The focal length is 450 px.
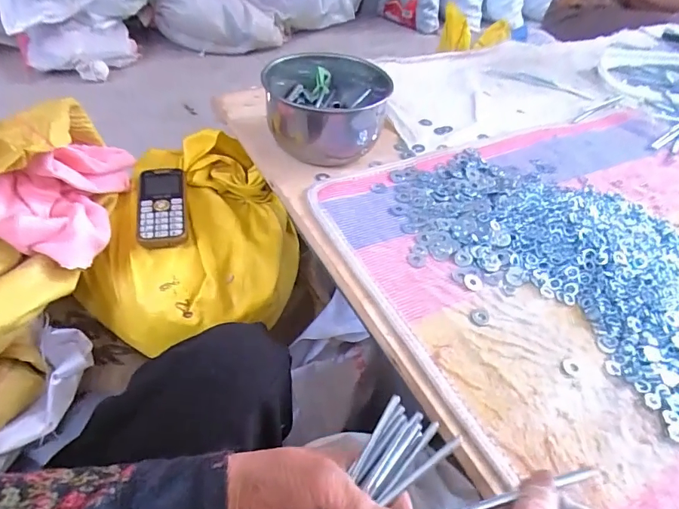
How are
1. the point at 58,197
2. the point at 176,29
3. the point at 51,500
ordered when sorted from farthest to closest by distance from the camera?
the point at 176,29
the point at 58,197
the point at 51,500

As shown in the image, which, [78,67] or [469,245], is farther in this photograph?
[78,67]

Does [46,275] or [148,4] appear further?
[148,4]

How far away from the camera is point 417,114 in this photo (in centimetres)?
70.1

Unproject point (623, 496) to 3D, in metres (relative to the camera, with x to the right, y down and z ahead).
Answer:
(0.212, 0.180, 0.329)

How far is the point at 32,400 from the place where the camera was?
53.8 centimetres

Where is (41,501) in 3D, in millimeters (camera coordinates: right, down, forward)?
(-198, 165, 299)

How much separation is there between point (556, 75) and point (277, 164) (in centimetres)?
73.1

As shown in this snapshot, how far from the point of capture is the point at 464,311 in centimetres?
43.5

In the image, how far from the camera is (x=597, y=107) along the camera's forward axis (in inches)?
32.30

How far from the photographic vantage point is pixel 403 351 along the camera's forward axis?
0.40 metres

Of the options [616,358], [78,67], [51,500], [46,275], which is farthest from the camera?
[78,67]

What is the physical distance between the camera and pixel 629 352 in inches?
16.34

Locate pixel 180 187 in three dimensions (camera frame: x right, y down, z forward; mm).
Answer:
(-202, -85, 569)

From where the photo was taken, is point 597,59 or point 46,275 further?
point 597,59

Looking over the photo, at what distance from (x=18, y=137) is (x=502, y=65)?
85.4 cm

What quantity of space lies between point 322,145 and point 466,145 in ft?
0.77

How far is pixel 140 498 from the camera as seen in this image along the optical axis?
30.5 cm

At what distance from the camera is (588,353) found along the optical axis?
42.0 centimetres

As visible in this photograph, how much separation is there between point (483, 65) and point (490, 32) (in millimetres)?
586

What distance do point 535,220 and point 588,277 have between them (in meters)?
0.09

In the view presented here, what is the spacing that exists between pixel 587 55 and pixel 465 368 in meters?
0.99

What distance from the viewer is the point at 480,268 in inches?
18.81
